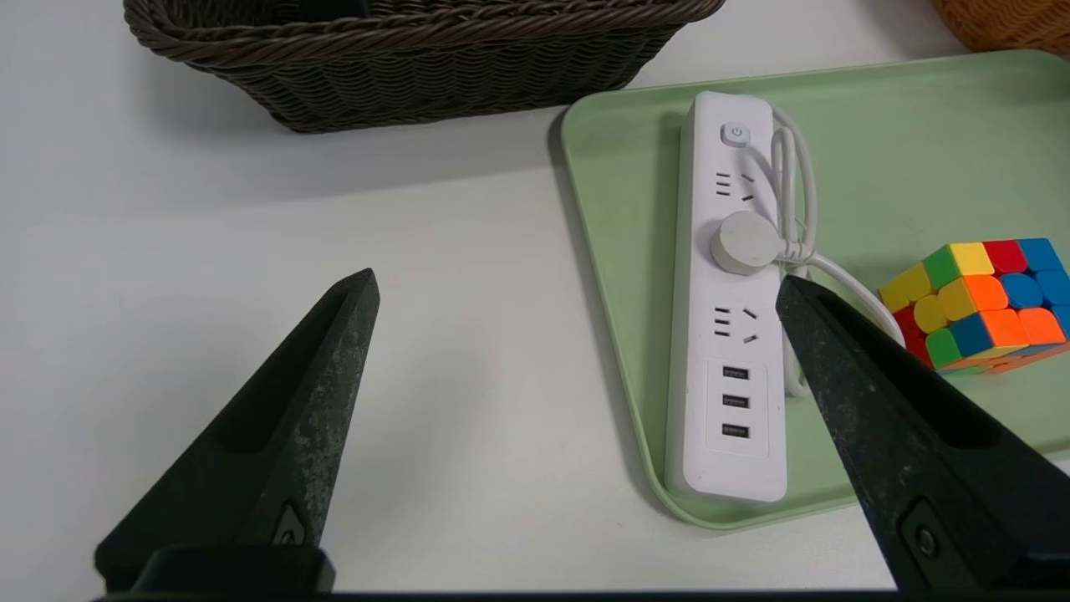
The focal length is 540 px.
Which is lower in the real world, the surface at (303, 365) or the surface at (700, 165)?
the surface at (700, 165)
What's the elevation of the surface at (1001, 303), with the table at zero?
roughly 58 millimeters
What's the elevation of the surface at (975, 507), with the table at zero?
roughly 210 millimeters
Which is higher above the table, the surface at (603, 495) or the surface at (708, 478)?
the surface at (708, 478)
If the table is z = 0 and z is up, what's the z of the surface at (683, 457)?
roughly 32 millimeters
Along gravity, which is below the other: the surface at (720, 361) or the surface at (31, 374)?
the surface at (31, 374)
